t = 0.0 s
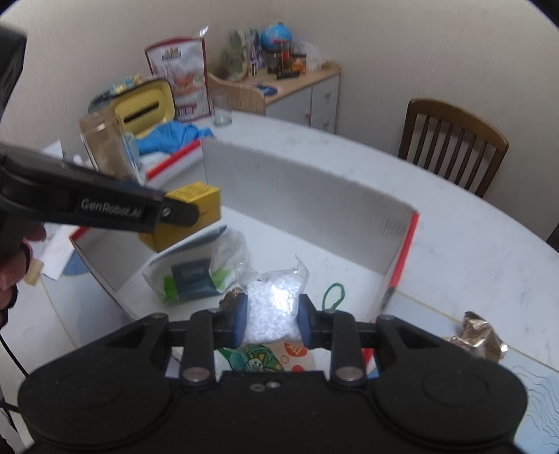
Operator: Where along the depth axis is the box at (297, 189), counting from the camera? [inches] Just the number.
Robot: 11
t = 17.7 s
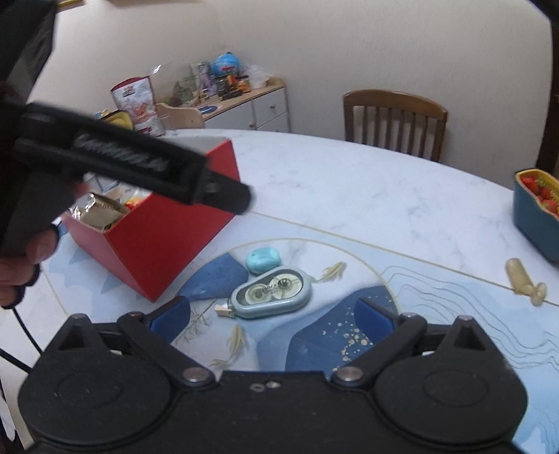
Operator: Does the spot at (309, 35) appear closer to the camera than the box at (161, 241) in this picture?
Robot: no
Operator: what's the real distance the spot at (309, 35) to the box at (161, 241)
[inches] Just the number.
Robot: 46
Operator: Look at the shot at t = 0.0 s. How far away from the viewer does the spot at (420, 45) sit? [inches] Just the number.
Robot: 27
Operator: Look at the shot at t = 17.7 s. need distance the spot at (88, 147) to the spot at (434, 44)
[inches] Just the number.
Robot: 47
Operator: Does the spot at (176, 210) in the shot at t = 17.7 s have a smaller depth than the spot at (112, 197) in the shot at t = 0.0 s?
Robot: no
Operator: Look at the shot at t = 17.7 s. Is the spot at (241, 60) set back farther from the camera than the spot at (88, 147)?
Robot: yes
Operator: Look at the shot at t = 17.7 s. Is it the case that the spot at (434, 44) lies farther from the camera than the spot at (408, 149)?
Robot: no
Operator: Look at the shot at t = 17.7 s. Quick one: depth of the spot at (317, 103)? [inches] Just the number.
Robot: 45
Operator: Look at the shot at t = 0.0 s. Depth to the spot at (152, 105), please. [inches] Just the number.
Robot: 20
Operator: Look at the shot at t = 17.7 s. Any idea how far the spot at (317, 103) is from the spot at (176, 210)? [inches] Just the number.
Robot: 44
